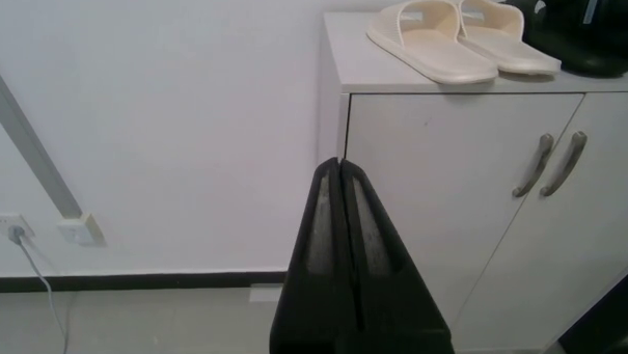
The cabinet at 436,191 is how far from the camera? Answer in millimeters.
370 millimeters
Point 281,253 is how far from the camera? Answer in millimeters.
796 millimeters
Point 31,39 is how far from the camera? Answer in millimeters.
475 millimeters
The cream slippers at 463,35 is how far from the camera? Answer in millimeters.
344 millimeters
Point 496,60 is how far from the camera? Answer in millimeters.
301 millimeters
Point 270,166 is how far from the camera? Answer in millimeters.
636 millimeters
